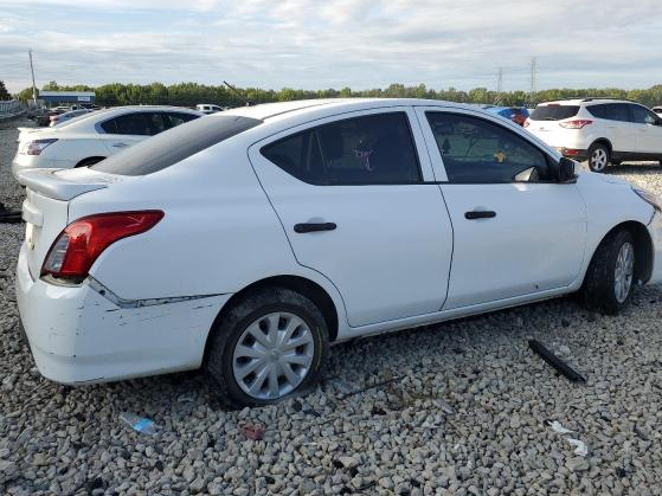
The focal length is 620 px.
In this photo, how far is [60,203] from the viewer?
3.02 meters

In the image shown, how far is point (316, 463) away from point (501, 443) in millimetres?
955

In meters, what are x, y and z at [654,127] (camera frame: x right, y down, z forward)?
(8.17, -3.06, 15.72)

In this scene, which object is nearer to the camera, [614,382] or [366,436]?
[366,436]

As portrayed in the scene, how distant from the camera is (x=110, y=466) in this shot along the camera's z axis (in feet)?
9.59

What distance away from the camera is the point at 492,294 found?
4188 mm

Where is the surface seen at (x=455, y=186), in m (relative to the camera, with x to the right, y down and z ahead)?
(0.79, -0.39, 3.94)

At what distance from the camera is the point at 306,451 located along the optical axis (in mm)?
3088

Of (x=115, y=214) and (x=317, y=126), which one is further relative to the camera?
(x=317, y=126)

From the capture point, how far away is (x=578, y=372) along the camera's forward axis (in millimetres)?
3981

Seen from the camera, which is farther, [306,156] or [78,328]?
[306,156]

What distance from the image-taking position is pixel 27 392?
3560 mm

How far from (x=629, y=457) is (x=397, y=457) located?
114 cm

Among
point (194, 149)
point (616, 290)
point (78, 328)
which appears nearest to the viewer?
point (78, 328)

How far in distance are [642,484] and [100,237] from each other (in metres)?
2.75

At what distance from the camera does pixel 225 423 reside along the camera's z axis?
3278 millimetres

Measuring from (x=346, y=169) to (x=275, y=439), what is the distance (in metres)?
1.55

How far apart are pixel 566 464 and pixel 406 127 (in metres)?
2.11

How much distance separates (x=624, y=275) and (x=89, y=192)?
4066 mm

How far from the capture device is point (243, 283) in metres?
3.17

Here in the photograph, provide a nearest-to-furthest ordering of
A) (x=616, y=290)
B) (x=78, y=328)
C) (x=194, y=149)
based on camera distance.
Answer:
(x=78, y=328) < (x=194, y=149) < (x=616, y=290)

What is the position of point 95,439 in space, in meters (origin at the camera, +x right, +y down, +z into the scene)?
(-1.20, 0.98, 3.14)

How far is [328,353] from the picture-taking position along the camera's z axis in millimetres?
3567
